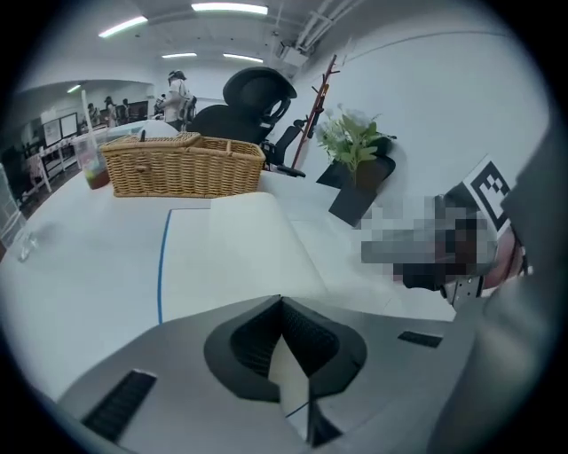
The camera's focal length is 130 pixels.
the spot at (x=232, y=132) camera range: 0.358 m
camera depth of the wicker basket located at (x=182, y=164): 0.173 m
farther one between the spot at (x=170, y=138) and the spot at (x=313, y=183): the spot at (x=313, y=183)
